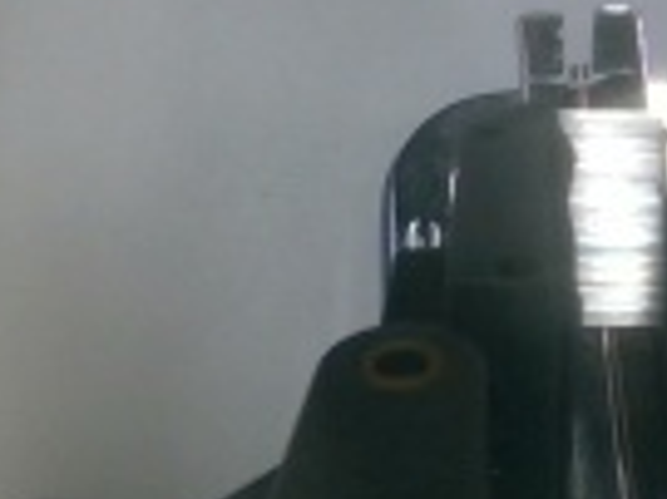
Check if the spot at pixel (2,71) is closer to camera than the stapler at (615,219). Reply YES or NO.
NO
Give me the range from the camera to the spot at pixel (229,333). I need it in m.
0.161 meters
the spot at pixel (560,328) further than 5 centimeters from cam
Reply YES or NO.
YES
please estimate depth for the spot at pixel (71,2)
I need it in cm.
19.2 centimeters
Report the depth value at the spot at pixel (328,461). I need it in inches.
2.5 inches
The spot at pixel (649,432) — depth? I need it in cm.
8.7 centimeters
